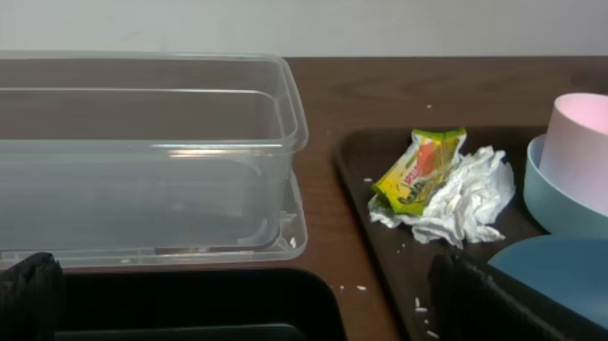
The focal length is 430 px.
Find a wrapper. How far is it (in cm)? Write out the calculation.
Position in the image: (417, 167)
Edge pixels: (405, 153), (442, 180)
Apparent span = sqrt((442 - 405)**2 + (180 - 153)**2) = 46 px
Physical span ~ 3.7 cm
Depth = focal length * physical span / apparent span = 430 * 3.7 / 46 = 34.6 cm
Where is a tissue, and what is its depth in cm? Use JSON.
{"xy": [467, 198], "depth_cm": 32.7}
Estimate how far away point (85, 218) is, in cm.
28.7
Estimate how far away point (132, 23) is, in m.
0.574
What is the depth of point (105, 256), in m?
0.298
